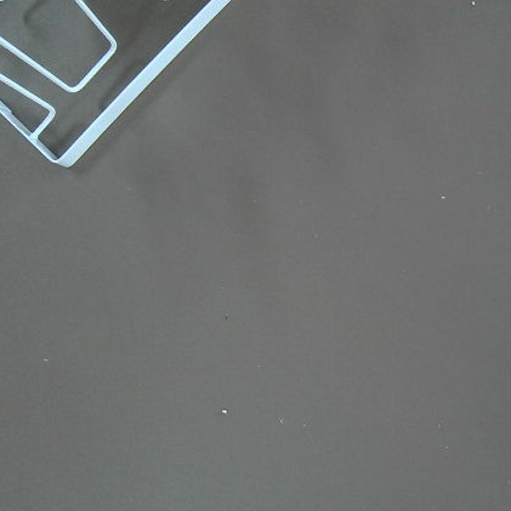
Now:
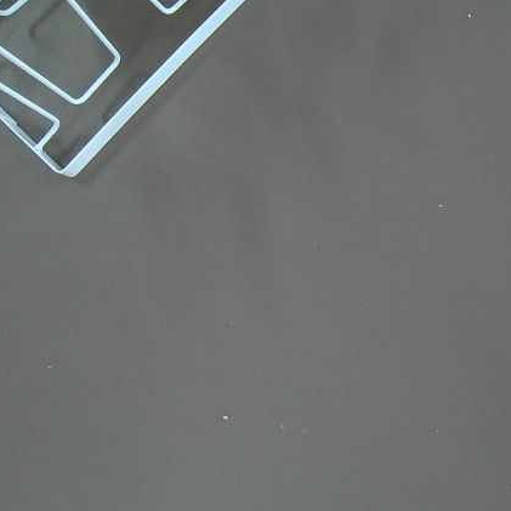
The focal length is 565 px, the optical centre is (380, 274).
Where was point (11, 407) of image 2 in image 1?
[7, 400]
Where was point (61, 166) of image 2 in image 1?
[56, 156]
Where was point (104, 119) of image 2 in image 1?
[101, 108]
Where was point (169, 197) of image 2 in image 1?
[167, 187]
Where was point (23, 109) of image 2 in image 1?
[19, 98]
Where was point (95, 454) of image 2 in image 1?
[92, 448]
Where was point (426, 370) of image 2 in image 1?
[428, 364]
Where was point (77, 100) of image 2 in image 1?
[72, 88]
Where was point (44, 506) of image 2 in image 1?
[41, 500]
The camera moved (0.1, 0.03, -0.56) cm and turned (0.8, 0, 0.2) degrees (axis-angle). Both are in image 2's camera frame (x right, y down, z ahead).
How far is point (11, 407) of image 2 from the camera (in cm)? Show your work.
Same point in image 1: (7, 400)
Lens distortion: small
Corrected for the turn = (7, 400) rotated by (-0.8, 0, -0.2) degrees = (6, 410)
Parallax in x = 6 - 11 = -5 px, too small to triangulate
Depth ≈ 37.8 cm
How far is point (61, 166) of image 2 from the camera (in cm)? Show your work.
Same point in image 1: (56, 156)
Lens distortion: small
Corrected for the turn = (56, 156) rotated by (-0.8, 0, -0.2) degrees = (57, 165)
Parallax in x = 57 - 61 = -4 px, too small to triangulate
Depth ≈ 38.5 cm
